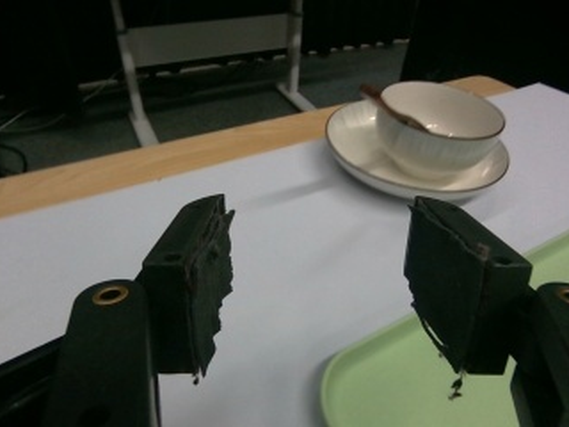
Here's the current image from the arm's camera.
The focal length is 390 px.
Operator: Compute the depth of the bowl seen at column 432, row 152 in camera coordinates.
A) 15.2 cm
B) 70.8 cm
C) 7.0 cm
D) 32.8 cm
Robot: D
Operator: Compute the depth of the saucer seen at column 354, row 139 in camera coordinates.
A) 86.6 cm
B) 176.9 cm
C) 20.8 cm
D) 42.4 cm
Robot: D
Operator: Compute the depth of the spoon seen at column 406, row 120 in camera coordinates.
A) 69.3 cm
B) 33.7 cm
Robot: B
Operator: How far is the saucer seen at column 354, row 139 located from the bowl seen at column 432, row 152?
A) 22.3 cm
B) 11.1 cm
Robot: B
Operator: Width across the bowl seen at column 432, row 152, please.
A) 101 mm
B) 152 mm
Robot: A
